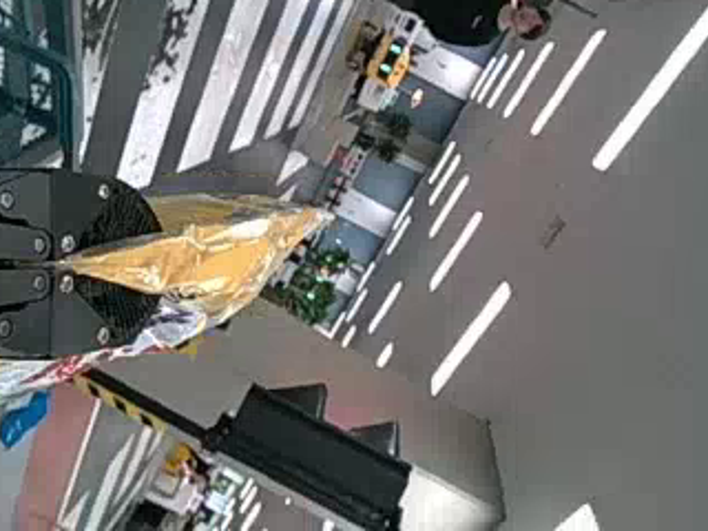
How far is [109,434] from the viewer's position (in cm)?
479.4

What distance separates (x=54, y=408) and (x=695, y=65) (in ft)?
17.035

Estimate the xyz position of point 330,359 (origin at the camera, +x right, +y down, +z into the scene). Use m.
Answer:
(-0.158, 0.607, 3.105)

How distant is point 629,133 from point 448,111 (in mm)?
10457

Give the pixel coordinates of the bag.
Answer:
[209, 255]

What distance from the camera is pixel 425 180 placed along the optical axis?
13534mm

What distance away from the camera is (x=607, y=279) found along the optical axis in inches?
115.70

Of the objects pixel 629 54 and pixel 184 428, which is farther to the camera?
pixel 629 54

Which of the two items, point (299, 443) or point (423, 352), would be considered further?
point (423, 352)

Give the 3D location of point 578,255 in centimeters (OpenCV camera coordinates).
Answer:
(152.3, -6.9, 341.5)

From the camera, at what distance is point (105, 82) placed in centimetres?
194.6

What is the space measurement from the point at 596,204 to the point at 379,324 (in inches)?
225.16

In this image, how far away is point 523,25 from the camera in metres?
3.236

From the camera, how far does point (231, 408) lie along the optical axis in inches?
105.59

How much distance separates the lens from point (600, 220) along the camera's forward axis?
132.59 inches

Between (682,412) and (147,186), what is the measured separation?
9.468ft

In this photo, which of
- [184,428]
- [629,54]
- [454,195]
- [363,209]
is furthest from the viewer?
[363,209]

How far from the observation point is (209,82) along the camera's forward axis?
9.607ft
